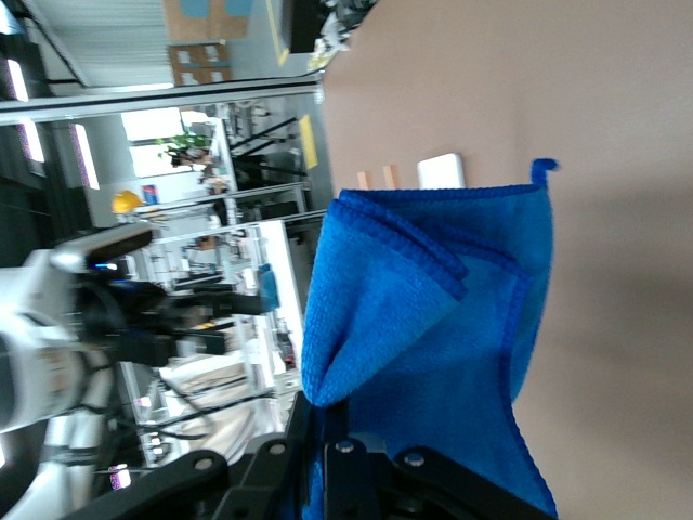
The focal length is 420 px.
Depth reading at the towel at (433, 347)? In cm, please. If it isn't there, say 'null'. Its depth is about 16 cm.
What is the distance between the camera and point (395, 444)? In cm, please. Roughly 15 cm from the viewpoint.
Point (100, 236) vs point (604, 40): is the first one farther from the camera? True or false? false
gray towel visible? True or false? false
